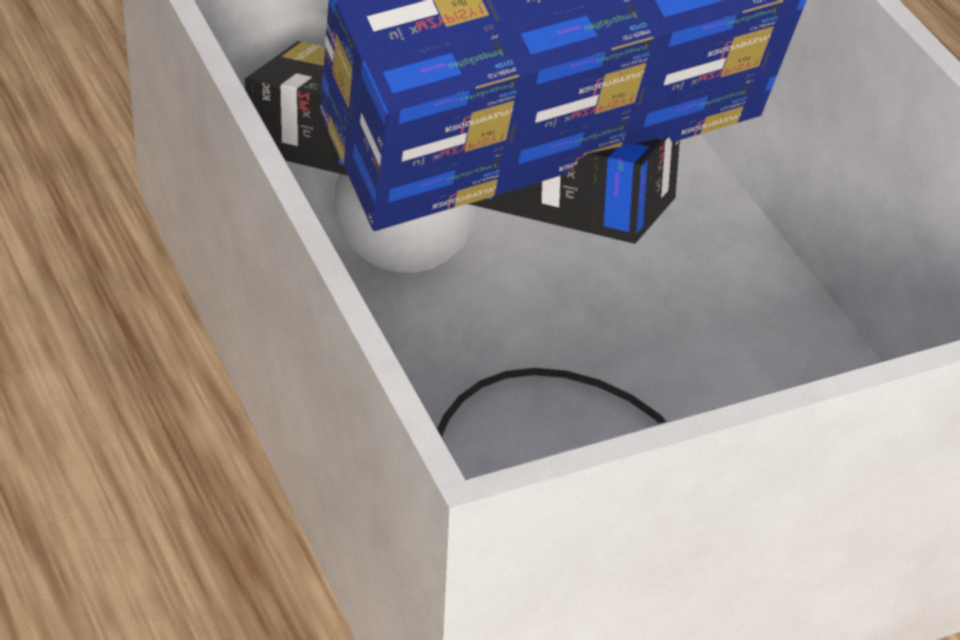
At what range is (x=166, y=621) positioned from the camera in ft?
2.915

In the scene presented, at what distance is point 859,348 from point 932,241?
0.299ft

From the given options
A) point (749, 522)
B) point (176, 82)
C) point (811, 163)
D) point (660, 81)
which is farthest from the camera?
point (811, 163)

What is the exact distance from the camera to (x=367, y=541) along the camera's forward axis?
0.827 metres

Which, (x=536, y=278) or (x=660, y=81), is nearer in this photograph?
(x=660, y=81)

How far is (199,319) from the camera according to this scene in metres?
1.024

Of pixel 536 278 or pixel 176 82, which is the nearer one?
pixel 176 82

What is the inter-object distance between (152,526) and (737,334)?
0.295 m

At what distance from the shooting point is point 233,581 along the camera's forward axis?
0.906 m

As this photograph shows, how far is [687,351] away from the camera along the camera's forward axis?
101.7cm

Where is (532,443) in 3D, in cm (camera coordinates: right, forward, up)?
(2.4, 96.8, -5.6)

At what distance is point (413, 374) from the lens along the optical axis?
0.998m

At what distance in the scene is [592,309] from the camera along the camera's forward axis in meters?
1.036

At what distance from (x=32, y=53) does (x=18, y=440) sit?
11.64 inches

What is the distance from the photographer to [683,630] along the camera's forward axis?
2.679ft

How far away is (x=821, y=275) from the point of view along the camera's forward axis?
105.3 centimetres

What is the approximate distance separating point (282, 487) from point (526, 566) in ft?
0.728

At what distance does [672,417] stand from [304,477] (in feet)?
0.601

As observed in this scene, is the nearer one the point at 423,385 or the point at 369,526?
the point at 369,526

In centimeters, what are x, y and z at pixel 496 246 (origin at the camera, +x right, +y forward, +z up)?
(0.8, 106.8, 3.7)

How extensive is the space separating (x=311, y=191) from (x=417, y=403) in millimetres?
364

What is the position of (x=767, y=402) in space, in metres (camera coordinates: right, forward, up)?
(0.101, 0.755, -0.029)

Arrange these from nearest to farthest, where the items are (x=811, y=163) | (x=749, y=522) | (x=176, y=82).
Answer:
(x=749, y=522), (x=176, y=82), (x=811, y=163)
